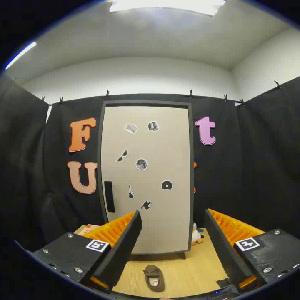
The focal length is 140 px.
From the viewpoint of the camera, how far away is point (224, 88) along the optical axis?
1341mm

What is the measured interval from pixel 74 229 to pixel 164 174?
1.143 m

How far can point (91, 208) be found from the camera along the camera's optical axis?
93.5 centimetres

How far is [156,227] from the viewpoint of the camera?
0.457 metres

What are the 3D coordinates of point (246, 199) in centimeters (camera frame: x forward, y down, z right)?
(87.0, 48.3, 80.0)

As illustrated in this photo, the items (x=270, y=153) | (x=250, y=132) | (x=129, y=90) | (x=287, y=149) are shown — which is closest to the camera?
(x=287, y=149)

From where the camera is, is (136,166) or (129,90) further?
(129,90)

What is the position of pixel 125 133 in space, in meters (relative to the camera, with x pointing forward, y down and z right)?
(0.492, -0.069, -0.089)

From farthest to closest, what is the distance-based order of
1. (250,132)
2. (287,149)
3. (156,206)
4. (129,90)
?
(129,90), (250,132), (287,149), (156,206)

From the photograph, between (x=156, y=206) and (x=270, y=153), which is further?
(x=270, y=153)

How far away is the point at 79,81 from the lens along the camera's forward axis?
1.233 m

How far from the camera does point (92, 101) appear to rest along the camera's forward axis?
1.121m

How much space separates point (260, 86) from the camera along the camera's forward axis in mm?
930

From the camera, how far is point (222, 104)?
1080 millimetres

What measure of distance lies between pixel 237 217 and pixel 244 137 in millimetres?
845

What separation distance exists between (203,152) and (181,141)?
0.591 meters

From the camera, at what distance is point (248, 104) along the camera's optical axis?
0.924m

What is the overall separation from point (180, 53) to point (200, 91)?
0.760 m

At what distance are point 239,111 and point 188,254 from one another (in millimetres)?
1372

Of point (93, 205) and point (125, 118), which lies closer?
point (125, 118)

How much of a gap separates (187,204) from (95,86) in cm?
146.4

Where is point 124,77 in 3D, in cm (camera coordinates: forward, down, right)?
(127.3, -90.0, -31.7)

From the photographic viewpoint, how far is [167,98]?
108.0 centimetres
